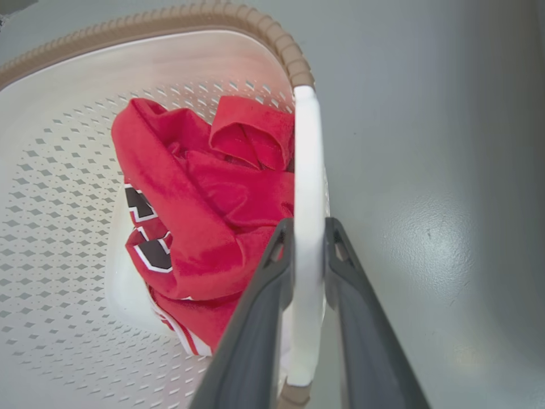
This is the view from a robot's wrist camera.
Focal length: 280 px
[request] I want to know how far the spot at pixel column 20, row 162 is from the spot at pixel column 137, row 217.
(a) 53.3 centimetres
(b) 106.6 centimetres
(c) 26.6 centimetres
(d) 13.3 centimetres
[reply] d
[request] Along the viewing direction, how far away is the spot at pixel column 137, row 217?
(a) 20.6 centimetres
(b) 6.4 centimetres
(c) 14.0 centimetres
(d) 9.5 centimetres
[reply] a
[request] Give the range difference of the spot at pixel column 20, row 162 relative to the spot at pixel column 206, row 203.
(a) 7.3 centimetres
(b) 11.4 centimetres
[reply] a
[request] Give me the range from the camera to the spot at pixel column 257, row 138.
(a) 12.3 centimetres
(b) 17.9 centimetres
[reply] b
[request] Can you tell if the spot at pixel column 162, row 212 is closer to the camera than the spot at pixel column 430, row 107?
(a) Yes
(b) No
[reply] a
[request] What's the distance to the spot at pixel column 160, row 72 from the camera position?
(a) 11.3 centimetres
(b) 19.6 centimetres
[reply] b
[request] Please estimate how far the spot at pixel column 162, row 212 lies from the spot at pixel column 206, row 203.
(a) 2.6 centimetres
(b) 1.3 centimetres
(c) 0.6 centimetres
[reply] a
